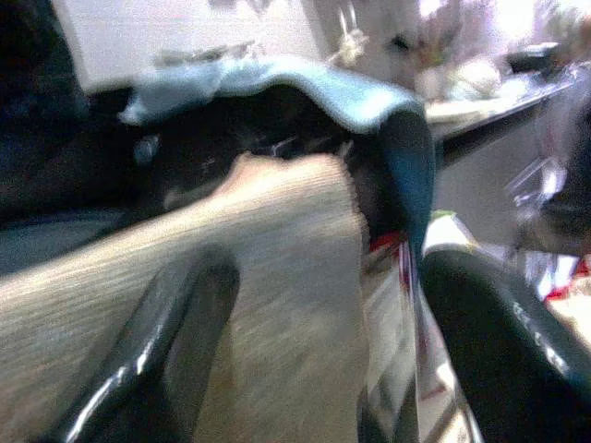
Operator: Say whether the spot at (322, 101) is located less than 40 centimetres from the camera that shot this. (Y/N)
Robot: Y
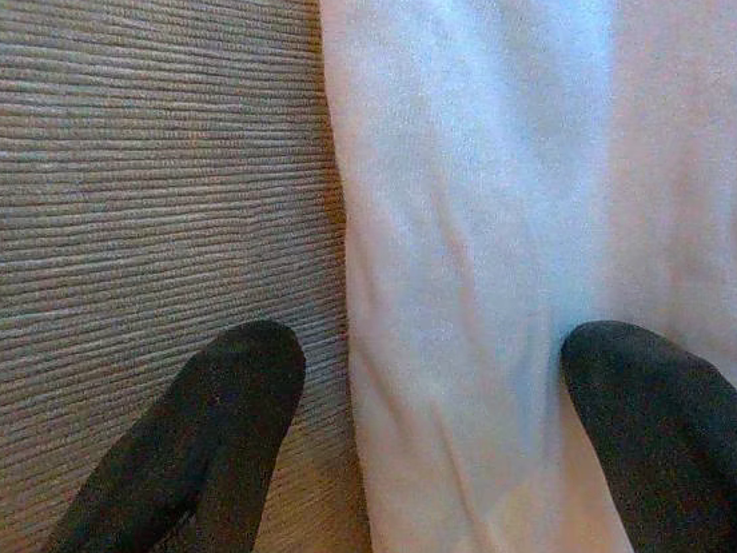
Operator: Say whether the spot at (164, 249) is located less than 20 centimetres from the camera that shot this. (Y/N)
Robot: Y
